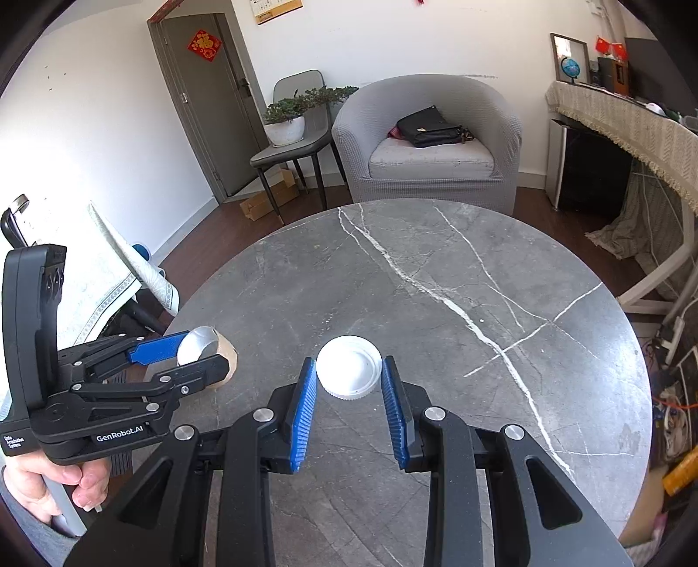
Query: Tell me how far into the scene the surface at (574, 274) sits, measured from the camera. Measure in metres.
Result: Approximately 0.190 metres
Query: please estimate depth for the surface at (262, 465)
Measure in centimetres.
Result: Approximately 6.3 centimetres
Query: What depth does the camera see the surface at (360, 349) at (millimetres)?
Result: Approximately 124 millimetres
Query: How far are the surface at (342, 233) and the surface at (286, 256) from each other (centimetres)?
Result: Approximately 7.2 centimetres
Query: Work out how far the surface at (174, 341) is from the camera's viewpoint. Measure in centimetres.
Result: Approximately 18.3 centimetres
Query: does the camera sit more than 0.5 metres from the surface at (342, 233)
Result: No
